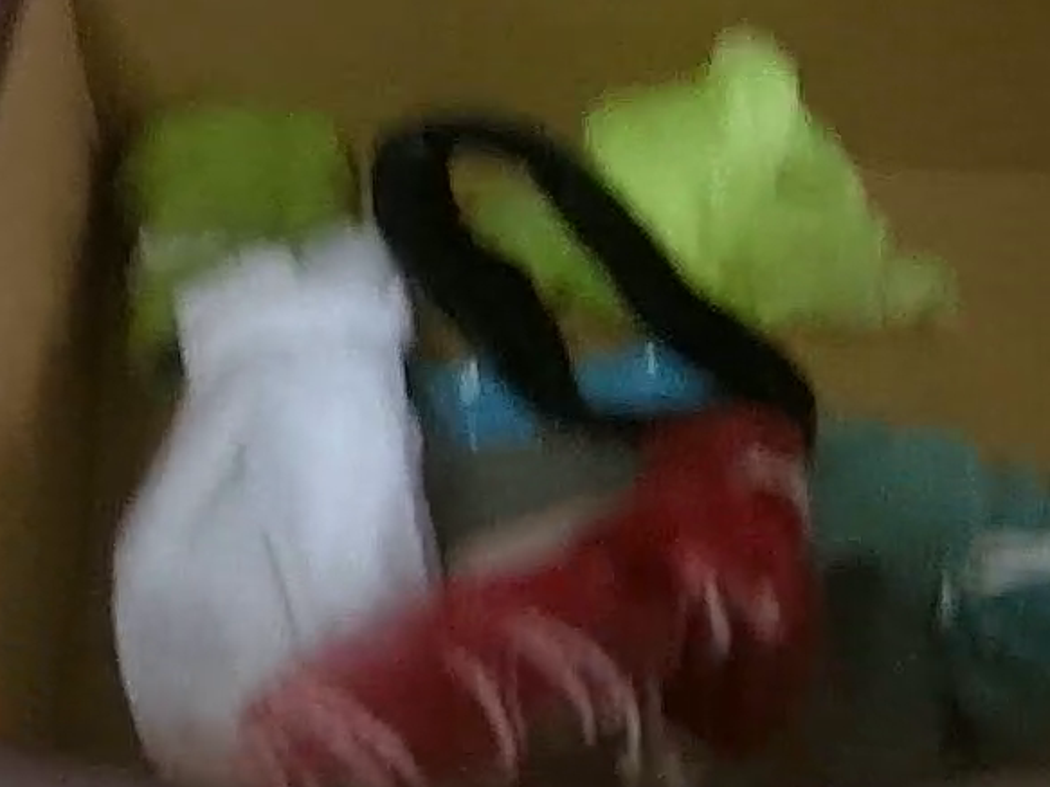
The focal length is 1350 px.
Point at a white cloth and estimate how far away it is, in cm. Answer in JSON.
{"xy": [278, 508], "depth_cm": 22.0}
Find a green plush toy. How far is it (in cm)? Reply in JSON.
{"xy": [739, 184], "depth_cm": 28.0}
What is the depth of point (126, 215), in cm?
32.8
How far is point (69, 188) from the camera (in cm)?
29.7
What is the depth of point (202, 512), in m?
0.222
